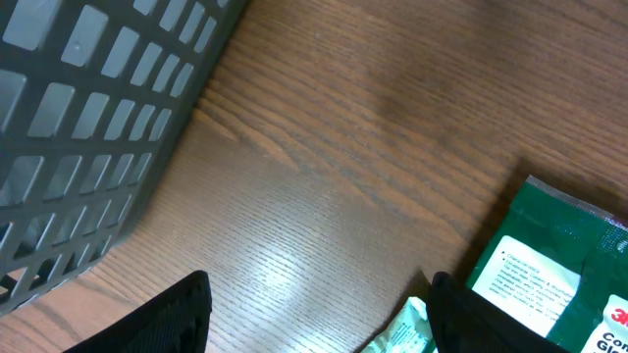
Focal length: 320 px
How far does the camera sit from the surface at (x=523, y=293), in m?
around 0.210 m

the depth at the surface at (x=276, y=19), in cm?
around 27.2 cm

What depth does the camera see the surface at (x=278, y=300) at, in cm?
around 28.0 cm

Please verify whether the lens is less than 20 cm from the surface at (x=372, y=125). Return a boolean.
false

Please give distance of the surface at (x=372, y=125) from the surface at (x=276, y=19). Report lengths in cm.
around 12.3 cm

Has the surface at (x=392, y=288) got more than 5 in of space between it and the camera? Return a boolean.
true

